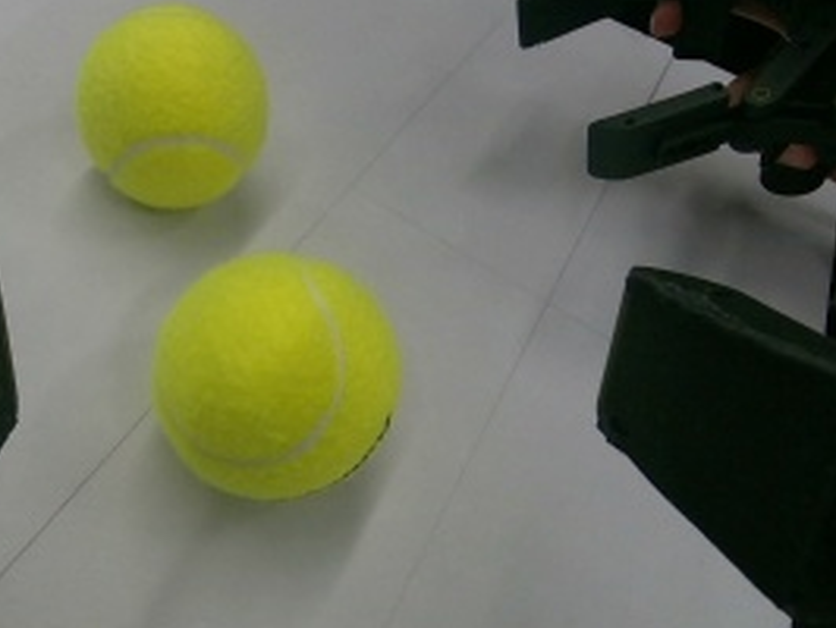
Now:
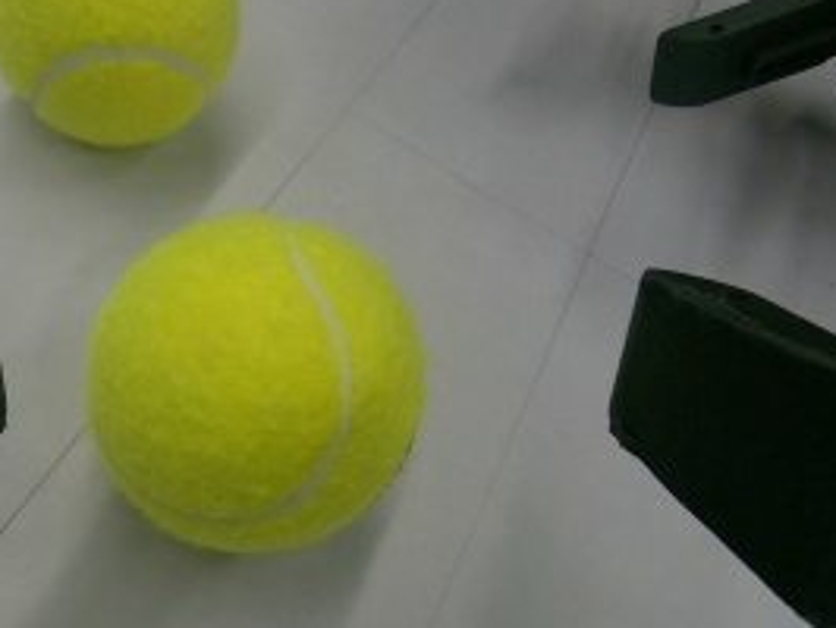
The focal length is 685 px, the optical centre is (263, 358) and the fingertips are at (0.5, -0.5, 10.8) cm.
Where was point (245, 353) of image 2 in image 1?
[270, 339]
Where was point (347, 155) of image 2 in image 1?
[350, 220]
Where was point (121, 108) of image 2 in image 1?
[177, 180]
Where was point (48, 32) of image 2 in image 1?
[129, 125]
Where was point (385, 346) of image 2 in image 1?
[369, 341]
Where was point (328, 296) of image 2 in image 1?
[328, 304]
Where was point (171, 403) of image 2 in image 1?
[218, 373]
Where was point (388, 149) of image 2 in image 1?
[383, 217]
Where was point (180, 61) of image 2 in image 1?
[224, 147]
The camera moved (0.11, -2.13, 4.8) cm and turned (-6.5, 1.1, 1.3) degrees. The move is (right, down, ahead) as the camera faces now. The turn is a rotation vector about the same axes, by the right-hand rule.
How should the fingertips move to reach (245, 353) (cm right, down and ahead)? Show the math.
Same point in image 1: (270, 339)
Lens distortion: small
Corrected for the turn = (270, 339) rotated by (6.5, -1.1, -1.3) degrees = (256, 261)
Disparity in y = 261 - 353 = -92 px
Pixels from centre = 261 - 358 = -97 px
Depth = (focal length · move down - pixels from centre · move ahead) / disparity = (685 · (-2.13) - (-97) · 4.8) / (-92) = (-1459.05 - (-465.6)) / (-92) = -993.45 / (-92) = 10.8 cm
Right of the camera = (x - centre x) · depth / focal length = (245 - 263) · 10.8 / 685 = -0.3 cm
Down from the camera = (y - centre y) · depth / focal length = (353 - 358) · 10.8 / 685 = -0.1 cm
From the fingertips = (right, down, depth) - fingertips = (-0.3, -0.1, 10.8) - (0.5, -0.5, 10.8) = (-0.8, 0.4, 0.0) cm
If I closed now, would that point be between the fingertips? yes
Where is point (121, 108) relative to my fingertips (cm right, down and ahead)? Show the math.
Same point in image 1: (177, 180)
Lens distortion: small
Corrected for the turn = (177, 180) rotated by (6.5, -1.1, -1.3) degrees = (155, 96)
Disparity in x = 155 - 121 = 34 px
Pixels from centre = 155 - 263 = -108 px
Depth = (focal length · move right - pixels from centre · move ahead) / disparity = (685 · 0.11 - (-108) · 4.8) / 34 = (75.35 - (-518.4)) / 34 = 593.75 / 34 = 17.5 cm
Right of the camera = (x - centre x) · depth / focal length = (121 - 263) · 17.5 / 685 = -3.6 cm
Down from the camera = (y - centre y) · depth / focal length = (108 - 358) · 17.5 / 685 = -6.4 cm
From the fingertips = (right, down, depth) - fingertips = (-3.6, -6.4, 17.5) - (0.5, -0.5, 10.8) = (-4.1, -5.9, 6.7) cm
If I closed now, would that point be between the fingertips? no
